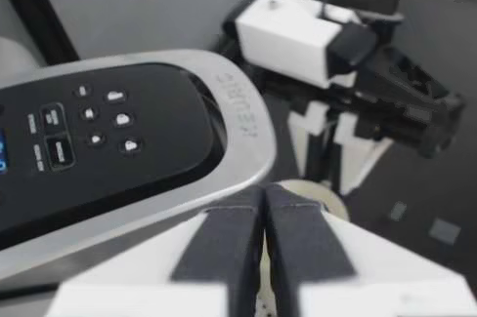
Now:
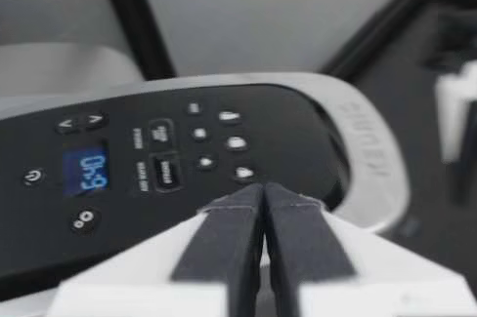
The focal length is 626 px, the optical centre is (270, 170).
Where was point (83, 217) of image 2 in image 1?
out of view
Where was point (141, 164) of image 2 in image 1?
[36, 146]
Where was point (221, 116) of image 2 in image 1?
[107, 96]
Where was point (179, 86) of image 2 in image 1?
[68, 71]
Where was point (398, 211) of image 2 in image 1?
[267, 166]
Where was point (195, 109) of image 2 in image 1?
[84, 92]
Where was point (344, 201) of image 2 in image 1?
[221, 162]
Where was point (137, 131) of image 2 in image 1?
[31, 116]
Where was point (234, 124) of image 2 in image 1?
[119, 103]
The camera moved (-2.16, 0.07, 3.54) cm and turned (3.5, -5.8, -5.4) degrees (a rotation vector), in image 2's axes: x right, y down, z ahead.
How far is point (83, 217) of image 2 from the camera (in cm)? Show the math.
Same point in image 1: out of view, so can't triangulate
Depth by eye: about 21.8 cm
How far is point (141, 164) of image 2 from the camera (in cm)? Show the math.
Same point in image 1: (36, 146)
Lens distortion: small
Corrected for the turn = (36, 146) rotated by (-3.5, 5.8, 5.4) degrees = (107, 166)
Parallax in x = 107 - 141 = -34 px
Pixels from centre = 107 - 270 = -163 px
Depth = (focal length * move right - pixels from centre * move ahead) / parallax = (626 * (-2.16) - (-163) * 3.54) / (-34) = (-1352.16 - (-577.02)) / (-34) = -775.14 / (-34) = 22.8 cm
